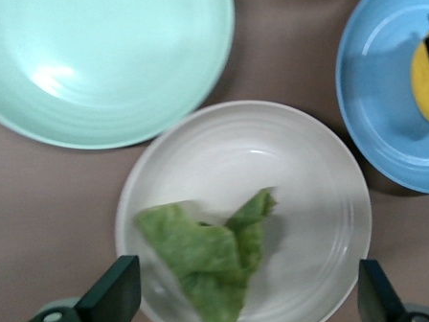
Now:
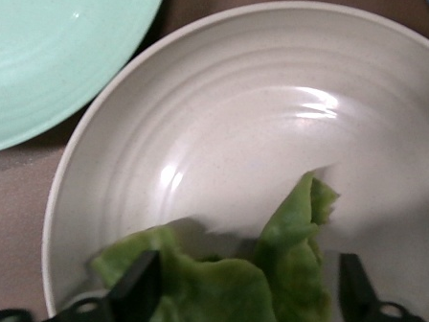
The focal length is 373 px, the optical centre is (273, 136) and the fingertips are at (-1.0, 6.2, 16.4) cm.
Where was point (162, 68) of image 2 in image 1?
[201, 120]
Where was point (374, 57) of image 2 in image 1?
[308, 135]
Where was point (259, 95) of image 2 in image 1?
[246, 141]
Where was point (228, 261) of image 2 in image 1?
[214, 226]
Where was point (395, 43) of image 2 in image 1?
[319, 132]
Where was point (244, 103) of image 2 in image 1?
[237, 144]
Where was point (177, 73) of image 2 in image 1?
[207, 123]
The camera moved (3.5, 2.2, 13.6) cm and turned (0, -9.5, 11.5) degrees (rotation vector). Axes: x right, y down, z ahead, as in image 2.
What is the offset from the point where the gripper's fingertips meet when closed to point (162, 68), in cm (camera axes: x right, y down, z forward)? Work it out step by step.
In image 1: (201, 120)
Lens distortion: small
Corrected for the turn = (201, 120) rotated by (0, 9.5, -11.5) degrees = (262, 129)
Shift in x = 262 - 162 = 100 px
Pixels from centre = 262 - 273 = -11 px
Depth = (focal length * move right - pixels from centre * move ahead) / shift = (373 * 3.5 - (-11) * 13.6) / 100 = (1305.5 - (-149.6)) / 100 = 1455.1 / 100 = 14.6 cm
Right of the camera = (x - centre x) * depth / focal length = (162 - 273) * 14.6 / 373 = -4.3 cm
Down from the camera = (y - centre y) * depth / focal length = (68 - 136) * 14.6 / 373 = -2.7 cm
From the fingertips = (right, down, depth) - fingertips = (-4.3, -2.7, 14.6) - (-1.0, 6.2, 16.4) = (-3.3, -8.9, -1.8) cm
Between the fingers? no
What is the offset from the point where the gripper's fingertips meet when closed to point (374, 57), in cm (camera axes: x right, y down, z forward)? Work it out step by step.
In image 1: (308, 135)
Lens distortion: small
Corrected for the turn = (308, 135) rotated by (0, 9.5, -11.5) degrees = (371, 121)
Shift in y = 121 - 57 = 64 px
Pixels from centre = 121 - 136 = -15 px
Depth = (focal length * move down - pixels from centre * move ahead) / shift = (373 * 2.2 - (-15) * 13.6) / 64 = (820.6 - (-204)) / 64 = 1024.6 / 64 = 16.0 cm
Right of the camera = (x - centre x) * depth / focal length = (374 - 273) * 16.0 / 373 = 4.3 cm
Down from the camera = (y - centre y) * depth / focal length = (57 - 136) * 16.0 / 373 = -3.4 cm
From the fingertips = (right, down, depth) - fingertips = (4.3, -3.4, 16.0) - (-1.0, 6.2, 16.4) = (5.3, -9.6, -0.4) cm
Between the fingers? no
